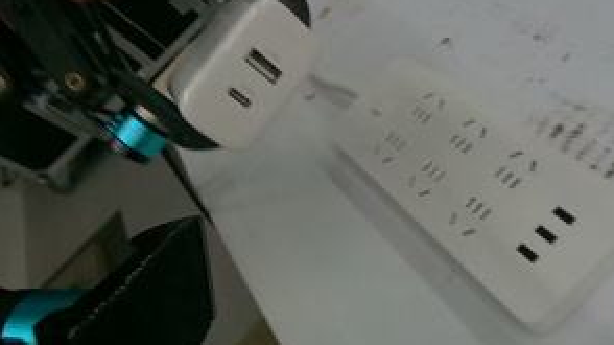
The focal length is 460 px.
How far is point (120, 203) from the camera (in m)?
1.88
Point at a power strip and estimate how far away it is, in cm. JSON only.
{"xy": [529, 218], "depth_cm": 25.3}
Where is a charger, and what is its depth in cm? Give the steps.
Pixel: (243, 70)
Endpoints: (197, 128), (288, 9)
Apparent size = sqrt((288 - 197)^2 + (128 - 9)^2) = 150 px
Actual size ≈ 4.7 cm
Distance from the camera = focal length * actual size / apparent size = 460 * 4.7 / 150 = 14.4 cm
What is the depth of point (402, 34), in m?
0.41
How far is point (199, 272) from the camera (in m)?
0.09
